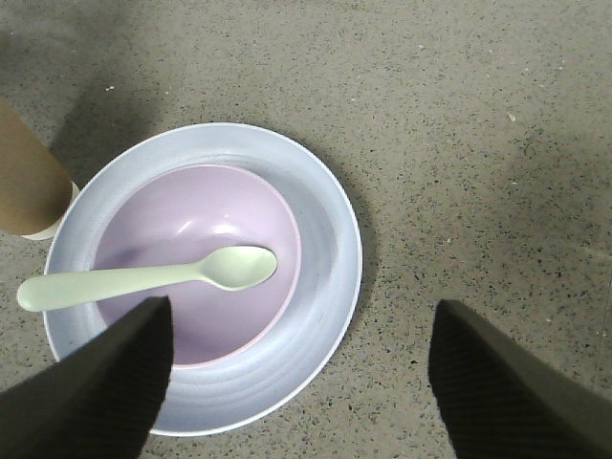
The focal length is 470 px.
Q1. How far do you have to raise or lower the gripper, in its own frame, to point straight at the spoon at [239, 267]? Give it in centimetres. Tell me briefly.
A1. You'd move 8.7 centimetres down.

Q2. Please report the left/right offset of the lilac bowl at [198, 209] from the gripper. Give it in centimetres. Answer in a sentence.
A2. Measured left/right from the fingertips, the lilac bowl at [198, 209] sits 7.8 centimetres left.

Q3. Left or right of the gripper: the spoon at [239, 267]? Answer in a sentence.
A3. To reach the spoon at [239, 267], the hand has to go left.

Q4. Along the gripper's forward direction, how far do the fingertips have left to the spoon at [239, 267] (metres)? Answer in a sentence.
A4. Depth-wise, along the approach, the spoon at [239, 267] lies in front of the fingers by 0.198 metres.

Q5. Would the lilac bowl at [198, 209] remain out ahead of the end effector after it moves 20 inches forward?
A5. no

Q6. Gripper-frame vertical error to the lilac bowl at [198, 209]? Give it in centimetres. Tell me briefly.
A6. Shift 5.5 centimetres down.

